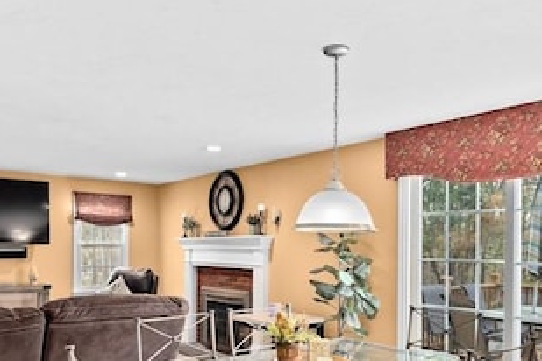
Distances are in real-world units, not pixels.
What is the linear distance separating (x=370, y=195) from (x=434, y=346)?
4.72 feet

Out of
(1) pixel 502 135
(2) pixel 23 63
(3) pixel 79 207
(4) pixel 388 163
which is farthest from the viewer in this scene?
(3) pixel 79 207

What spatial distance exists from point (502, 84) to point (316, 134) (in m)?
1.72

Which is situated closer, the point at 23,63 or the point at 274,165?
the point at 23,63

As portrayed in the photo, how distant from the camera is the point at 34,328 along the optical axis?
333 centimetres

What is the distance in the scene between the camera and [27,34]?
2.59 m

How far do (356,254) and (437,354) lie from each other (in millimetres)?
1856

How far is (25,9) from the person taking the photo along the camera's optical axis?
2.32 meters

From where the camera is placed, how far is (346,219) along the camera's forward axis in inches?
110

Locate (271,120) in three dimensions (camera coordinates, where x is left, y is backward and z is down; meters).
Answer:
(0.00, -4.18, -0.45)

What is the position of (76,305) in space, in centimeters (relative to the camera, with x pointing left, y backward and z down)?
(136, -353, 88)

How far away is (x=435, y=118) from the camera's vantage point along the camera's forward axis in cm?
409

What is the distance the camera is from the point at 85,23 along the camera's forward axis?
2.46 metres

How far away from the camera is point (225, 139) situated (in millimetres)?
4910

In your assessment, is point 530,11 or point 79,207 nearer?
point 530,11

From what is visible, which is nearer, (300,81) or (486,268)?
(300,81)

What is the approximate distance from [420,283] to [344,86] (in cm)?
198

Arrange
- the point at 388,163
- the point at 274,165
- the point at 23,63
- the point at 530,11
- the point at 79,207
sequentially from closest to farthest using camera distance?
1. the point at 530,11
2. the point at 23,63
3. the point at 388,163
4. the point at 274,165
5. the point at 79,207

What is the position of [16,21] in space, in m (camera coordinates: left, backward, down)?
(1.15, -2.45, -0.70)

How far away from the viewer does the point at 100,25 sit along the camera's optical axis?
2482 millimetres

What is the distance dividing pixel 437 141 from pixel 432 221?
0.68m

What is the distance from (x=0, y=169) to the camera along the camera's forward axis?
6.89m

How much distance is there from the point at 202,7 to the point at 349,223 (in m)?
1.30
